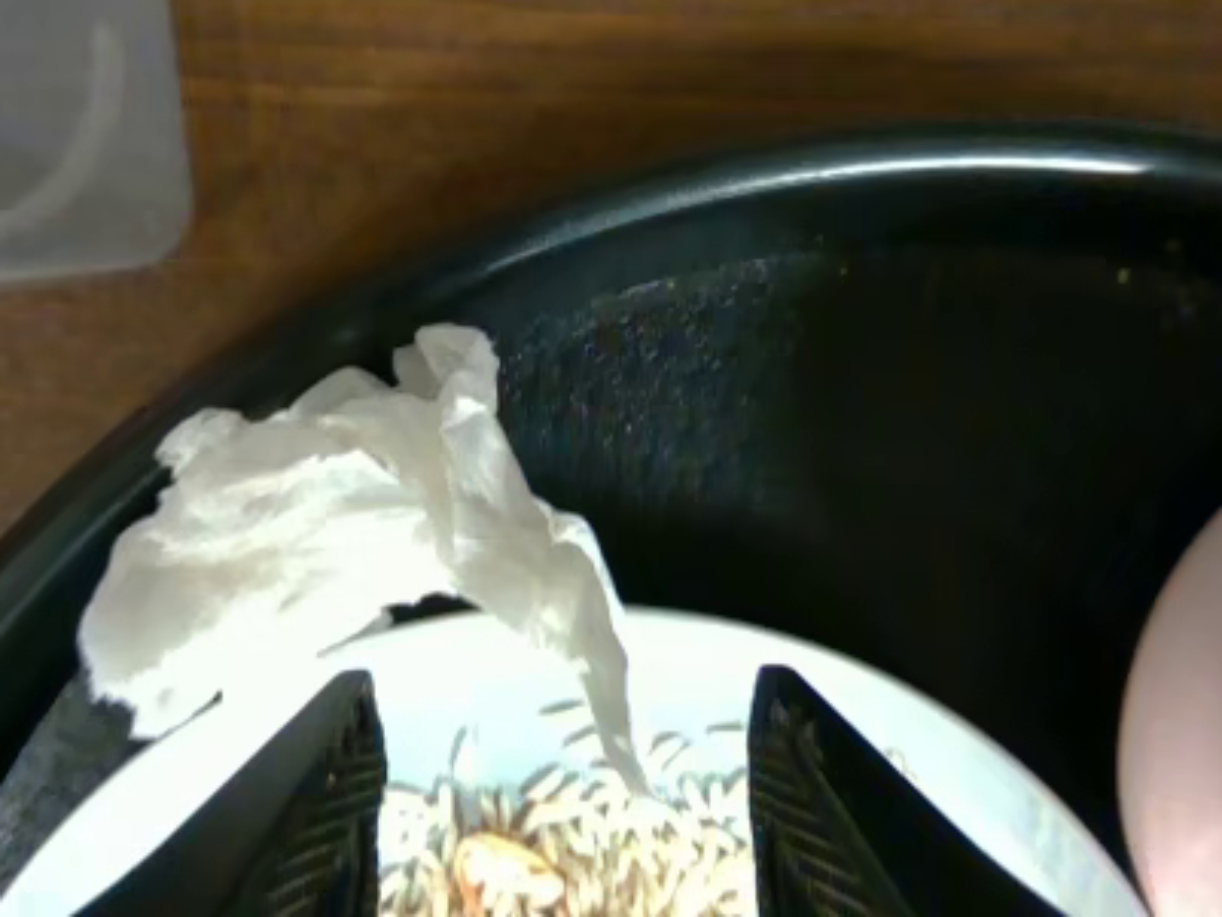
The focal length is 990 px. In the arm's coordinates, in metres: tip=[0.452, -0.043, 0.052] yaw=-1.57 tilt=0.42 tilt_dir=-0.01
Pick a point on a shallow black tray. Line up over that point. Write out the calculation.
Shallow black tray: pixel (912, 364)
Spot straight below the gripper: (563, 628)
Error right in the picture ≈ 0.053 m
Error up in the picture ≈ 0.034 m
Picture right, in the arm's axes = (cos(yaw), sin(yaw)) = (cos(-1.57), sin(-1.57)) = (0.001, -1.000)
Picture up, in the arm's axes = (-sin(yaw), cos(yaw)) = (1.000, 0.001)
Move = error right × picture right + error up × picture up = 0.053 × (0.001, -1.000) + 0.034 × (1.000, 0.001) = (0.034, -0.053) m
Goal = tip + move = (0.452, -0.043) + (0.034, -0.053) = (0.486, -0.096) m
Distance to move = √(0.034² + (-0.053)²) = 0.063 m
Lined up already (within 0.02 m)? 0.063 ≥ 0.02, so no
